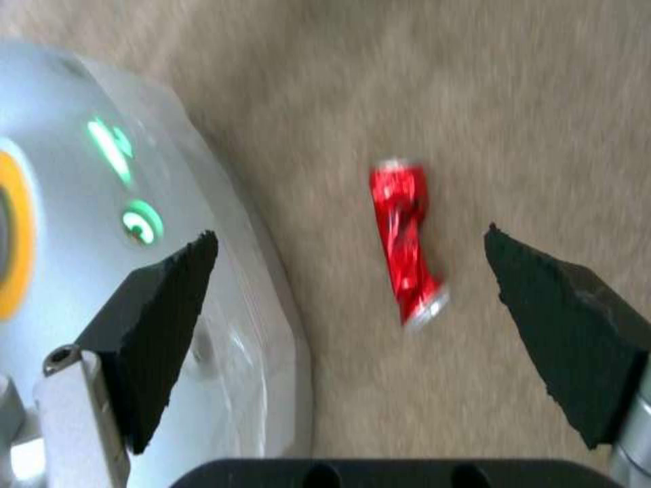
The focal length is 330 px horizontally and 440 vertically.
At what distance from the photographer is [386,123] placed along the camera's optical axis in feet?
1.146

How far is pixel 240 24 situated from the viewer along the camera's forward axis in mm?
411

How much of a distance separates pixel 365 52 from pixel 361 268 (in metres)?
0.175

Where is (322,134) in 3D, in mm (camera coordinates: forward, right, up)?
(381, -6, 96)

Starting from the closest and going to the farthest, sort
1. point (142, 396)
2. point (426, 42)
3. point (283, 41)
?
1. point (142, 396)
2. point (426, 42)
3. point (283, 41)

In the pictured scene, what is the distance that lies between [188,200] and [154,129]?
0.210 ft

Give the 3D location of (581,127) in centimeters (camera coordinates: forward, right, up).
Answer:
(28.1, 21.6, 7.6)

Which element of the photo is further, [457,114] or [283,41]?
[283,41]

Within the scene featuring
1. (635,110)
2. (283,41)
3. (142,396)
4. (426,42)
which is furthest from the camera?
(283,41)

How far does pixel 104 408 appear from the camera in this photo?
68 mm

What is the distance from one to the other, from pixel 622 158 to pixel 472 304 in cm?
15.0

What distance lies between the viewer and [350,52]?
360 millimetres

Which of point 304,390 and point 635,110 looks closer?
point 635,110

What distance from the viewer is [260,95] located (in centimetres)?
40.7

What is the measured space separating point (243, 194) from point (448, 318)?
0.812ft

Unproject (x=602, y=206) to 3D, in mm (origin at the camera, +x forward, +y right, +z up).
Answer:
(277, 231, 25)

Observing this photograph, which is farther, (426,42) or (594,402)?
(426,42)

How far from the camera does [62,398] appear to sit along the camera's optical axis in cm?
6.2

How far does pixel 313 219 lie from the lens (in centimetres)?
39.3

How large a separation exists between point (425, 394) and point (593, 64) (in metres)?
0.272

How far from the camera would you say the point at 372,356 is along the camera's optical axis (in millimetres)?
371

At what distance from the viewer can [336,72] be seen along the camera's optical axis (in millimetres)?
368

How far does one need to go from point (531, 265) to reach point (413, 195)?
222 millimetres
